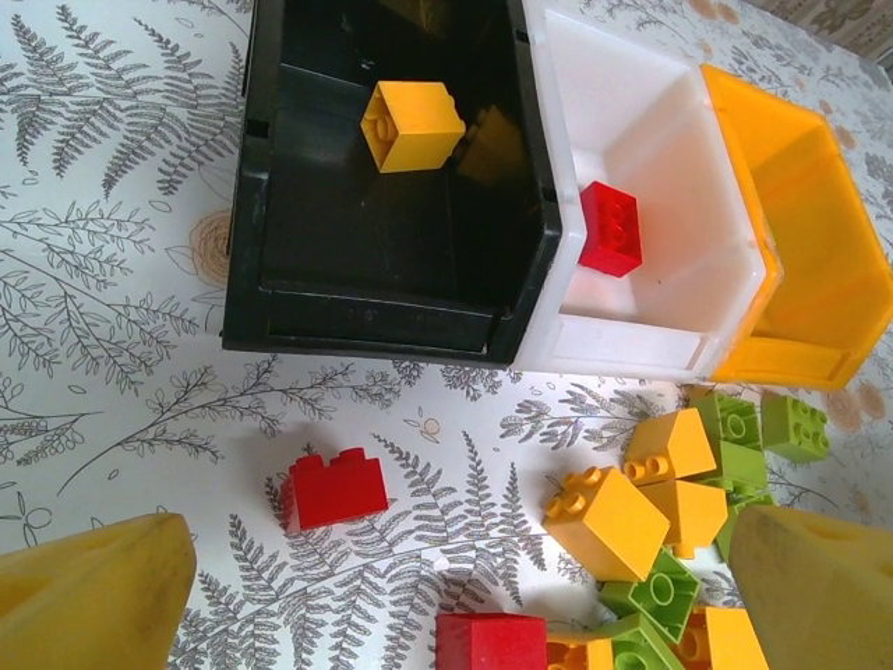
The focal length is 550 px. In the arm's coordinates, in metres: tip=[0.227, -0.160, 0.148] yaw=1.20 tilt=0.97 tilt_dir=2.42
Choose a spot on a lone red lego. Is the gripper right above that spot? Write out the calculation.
Lone red lego: at (336, 489)
Where the gripper would land: (304, 566)
Error right in the image ≈ 0.003 m
Error up in the image ≈ 0.024 m
Image right, in the arm's axes = (cos(yaw), sin(yaw)) = (cos(1.20), sin(1.20)) = (0.362, 0.932)
Image up, in the arm's axes = (-sin(yaw), cos(yaw)) = (-0.932, 0.362)
Move = error right × image right + error up × image up = 0.003 × (0.362, 0.932) + 0.024 × (-0.932, 0.362) = (-0.021, 0.011) m
New position = tip + move = (0.227, -0.160) + (-0.021, 0.011) = (0.206, -0.149) m
Length of the move = √((-0.021)² + 0.011²) = 0.024 m
Lined up (within 0.02 m)? 0.024 ≥ 0.02, so no
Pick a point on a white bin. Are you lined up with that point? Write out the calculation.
White bin: at (656, 126)
Where the gripper would land: (304, 566)
Error right in the image ≈ 0.176 m
Error up in the image ≈ 0.245 m
Image right, in the arm's axes = (cos(yaw), sin(yaw)) = (cos(1.20), sin(1.20)) = (0.362, 0.932)
Image up, in the arm's axes = (-sin(yaw), cos(yaw)) = (-0.932, 0.362)
Move = error right × image right + error up × image up = 0.176 × (0.362, 0.932) + 0.245 × (-0.932, 0.362) = (-0.165, 0.253) m
New position = tip + move = (0.227, -0.160) + (-0.165, 0.253) = (0.062, 0.093) m
Length of the move = √((-0.165)² + 0.253²) = 0.302 m
Lined up (within 0.02 m)? 0.302 ≥ 0.02, so no
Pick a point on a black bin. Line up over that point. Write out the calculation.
Black bin: at (378, 267)
Where the gripper would land: (304, 566)
Error right in the image ≈ 0.021 m
Error up in the image ≈ 0.133 m
Image right, in the arm's axes = (cos(yaw), sin(yaw)) = (cos(1.20), sin(1.20)) = (0.362, 0.932)
Image up, in the arm's axes = (-sin(yaw), cos(yaw)) = (-0.932, 0.362)
Move = error right × image right + error up × image up = 0.021 × (0.362, 0.932) + 0.133 × (-0.932, 0.362) = (-0.116, 0.068) m
New position = tip + move = (0.227, -0.160) + (-0.116, 0.068) = (0.111, -0.092) m
Length of the move = √((-0.116)² + 0.068²) = 0.134 m
Lined up before the move (within 0.02 m)? 0.134 ≥ 0.02, so no
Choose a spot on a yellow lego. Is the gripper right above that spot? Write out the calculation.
Yellow lego: at (412, 126)
Where the gripper would land: (304, 566)
Error right in the image ≈ 0.024 m
Error up in the image ≈ 0.195 m
Image right, in the arm's axes = (cos(yaw), sin(yaw)) = (cos(1.20), sin(1.20)) = (0.362, 0.932)
Image up, in the arm's axes = (-sin(yaw), cos(yaw)) = (-0.932, 0.362)
Move = error right × image right + error up × image up = 0.024 × (0.362, 0.932) + 0.195 × (-0.932, 0.362) = (-0.173, 0.093) m
New position = tip + move = (0.227, -0.160) + (-0.173, 0.093) = (0.054, -0.067) m
Length of the move = √((-0.173)² + 0.093²) = 0.196 m
Lined up (within 0.02 m)? 0.196 ≥ 0.02, so no
